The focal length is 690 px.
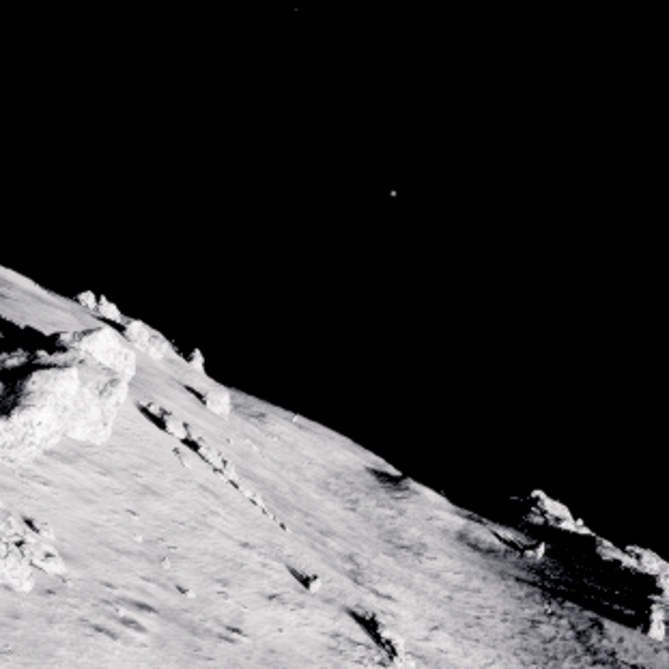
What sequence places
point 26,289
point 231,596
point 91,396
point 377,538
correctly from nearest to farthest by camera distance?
point 231,596, point 91,396, point 377,538, point 26,289

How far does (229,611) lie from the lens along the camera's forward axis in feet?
53.3

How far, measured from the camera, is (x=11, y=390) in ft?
52.1

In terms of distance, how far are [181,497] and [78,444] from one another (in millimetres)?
3659

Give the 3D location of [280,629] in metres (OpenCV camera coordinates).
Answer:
(-1.38, 7.81, 17.21)

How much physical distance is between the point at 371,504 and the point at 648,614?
1263 inches

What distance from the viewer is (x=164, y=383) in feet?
197

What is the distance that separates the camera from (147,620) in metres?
12.6

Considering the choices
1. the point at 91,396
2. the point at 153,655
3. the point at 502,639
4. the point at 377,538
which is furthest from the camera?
the point at 377,538

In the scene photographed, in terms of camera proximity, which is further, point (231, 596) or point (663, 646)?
point (663, 646)

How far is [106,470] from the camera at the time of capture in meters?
19.2

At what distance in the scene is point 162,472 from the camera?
2213 cm

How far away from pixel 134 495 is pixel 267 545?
6080mm

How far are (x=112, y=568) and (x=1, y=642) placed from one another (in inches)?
212

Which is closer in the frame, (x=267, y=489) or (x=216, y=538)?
(x=216, y=538)

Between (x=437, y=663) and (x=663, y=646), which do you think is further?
(x=663, y=646)

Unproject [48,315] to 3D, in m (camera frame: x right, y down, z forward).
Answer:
(-22.64, -0.87, 57.45)

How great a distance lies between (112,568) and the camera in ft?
46.0

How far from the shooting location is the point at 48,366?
53.6 feet

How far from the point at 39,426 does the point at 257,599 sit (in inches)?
284

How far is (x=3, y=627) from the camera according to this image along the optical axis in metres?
9.09

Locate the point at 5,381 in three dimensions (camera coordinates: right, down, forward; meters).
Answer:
(-7.38, 1.25, 16.11)

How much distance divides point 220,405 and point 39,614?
6058 centimetres
